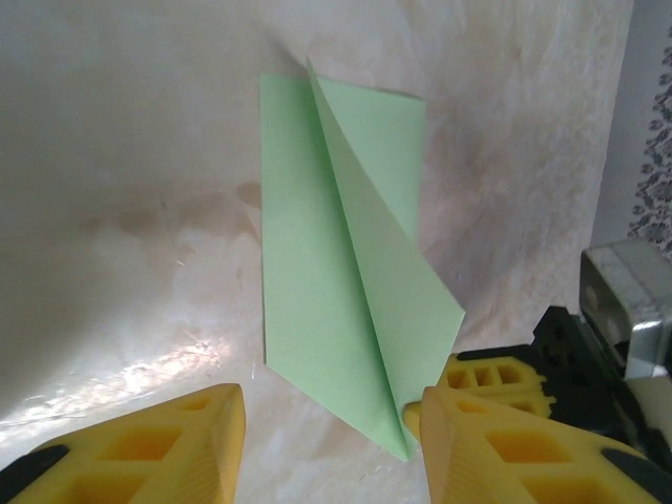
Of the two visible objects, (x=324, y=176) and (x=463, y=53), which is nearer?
(x=324, y=176)

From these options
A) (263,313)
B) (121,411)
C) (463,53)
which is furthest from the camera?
(463,53)

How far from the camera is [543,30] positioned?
0.299m

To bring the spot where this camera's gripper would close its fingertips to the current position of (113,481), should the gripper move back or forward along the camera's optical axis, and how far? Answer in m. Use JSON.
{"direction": "back", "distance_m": 0.034}

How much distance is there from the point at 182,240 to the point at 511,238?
28.3 cm

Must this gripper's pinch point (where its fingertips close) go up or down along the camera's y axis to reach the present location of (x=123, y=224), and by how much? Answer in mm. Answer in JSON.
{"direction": "up", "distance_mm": 42}

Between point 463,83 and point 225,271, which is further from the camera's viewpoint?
point 463,83

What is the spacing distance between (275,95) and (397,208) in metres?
0.086

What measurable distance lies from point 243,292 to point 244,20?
0.082 m

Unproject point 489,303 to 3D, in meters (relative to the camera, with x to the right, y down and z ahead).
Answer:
(0.124, 0.037, 0.317)

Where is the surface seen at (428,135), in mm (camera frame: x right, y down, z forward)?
(50, -60, 205)

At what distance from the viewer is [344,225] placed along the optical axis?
169mm

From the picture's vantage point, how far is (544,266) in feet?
1.382

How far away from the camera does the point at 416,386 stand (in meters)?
0.184

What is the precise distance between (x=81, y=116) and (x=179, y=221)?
0.034m

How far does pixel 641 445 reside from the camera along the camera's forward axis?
0.544ft

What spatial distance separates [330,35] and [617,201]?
63.3 cm

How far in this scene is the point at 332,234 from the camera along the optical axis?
0.540 feet

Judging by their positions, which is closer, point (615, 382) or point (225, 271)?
point (225, 271)

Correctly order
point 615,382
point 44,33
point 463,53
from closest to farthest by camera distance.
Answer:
point 44,33, point 615,382, point 463,53

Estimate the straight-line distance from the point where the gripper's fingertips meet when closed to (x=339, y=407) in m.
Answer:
0.103

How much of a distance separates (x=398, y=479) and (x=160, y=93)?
0.246m

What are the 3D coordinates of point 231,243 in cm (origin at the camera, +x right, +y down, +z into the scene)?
(-3.1, -0.4, 12.9)

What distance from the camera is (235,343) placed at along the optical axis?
0.138 meters

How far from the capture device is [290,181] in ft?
0.468

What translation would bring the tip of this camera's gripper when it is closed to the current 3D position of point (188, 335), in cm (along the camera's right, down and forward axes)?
(-4.3, -1.0, 3.0)

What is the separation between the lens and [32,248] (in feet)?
0.295
